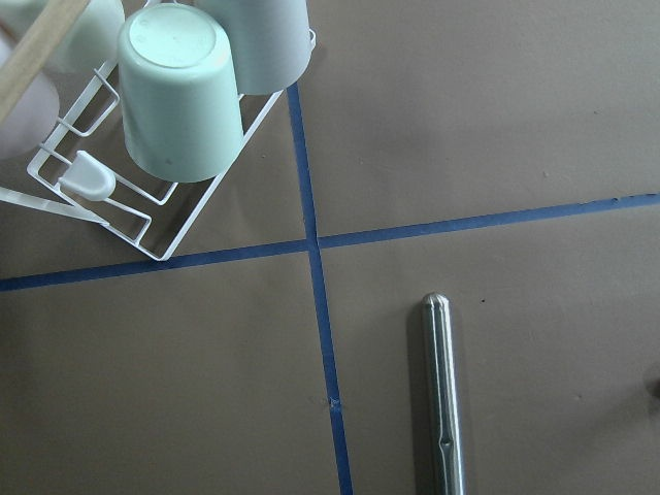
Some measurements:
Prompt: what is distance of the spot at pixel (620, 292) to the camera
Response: Approximately 40.9 centimetres.

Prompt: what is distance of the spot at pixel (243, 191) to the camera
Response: Approximately 39.9 centimetres.

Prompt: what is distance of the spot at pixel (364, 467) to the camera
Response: Approximately 39.4 centimetres.

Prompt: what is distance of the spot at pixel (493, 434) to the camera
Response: Approximately 40.0 centimetres.

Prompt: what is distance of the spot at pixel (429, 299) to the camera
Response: Approximately 38.8 centimetres.

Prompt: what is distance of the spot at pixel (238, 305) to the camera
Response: Approximately 39.5 centimetres.

